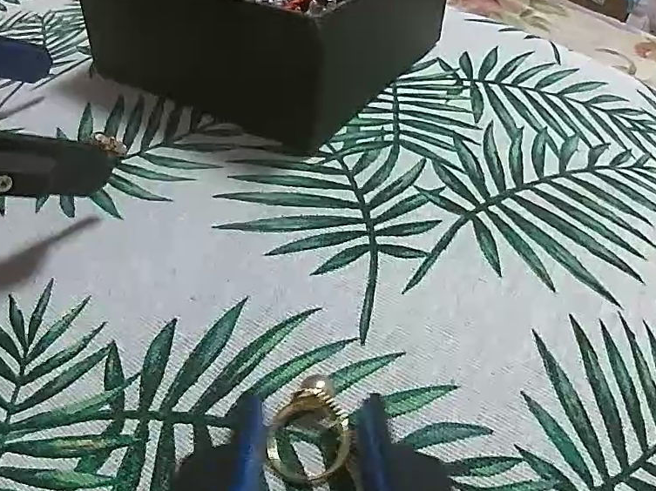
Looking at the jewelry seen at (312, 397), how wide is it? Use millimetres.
21 millimeters
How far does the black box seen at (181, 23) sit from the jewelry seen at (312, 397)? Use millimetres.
143 millimeters
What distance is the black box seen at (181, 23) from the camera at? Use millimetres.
182 millimeters
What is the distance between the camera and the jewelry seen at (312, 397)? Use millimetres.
134 millimeters
